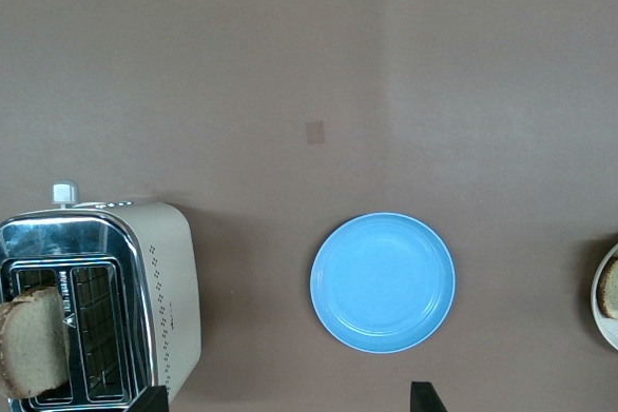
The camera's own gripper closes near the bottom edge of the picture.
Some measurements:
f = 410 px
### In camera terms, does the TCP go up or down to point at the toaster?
up

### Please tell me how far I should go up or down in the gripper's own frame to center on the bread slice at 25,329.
4.1 centimeters down

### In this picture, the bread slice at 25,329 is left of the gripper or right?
left

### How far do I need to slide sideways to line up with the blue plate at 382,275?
9.9 centimeters to the right

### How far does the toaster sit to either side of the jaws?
18.3 centimeters to the left

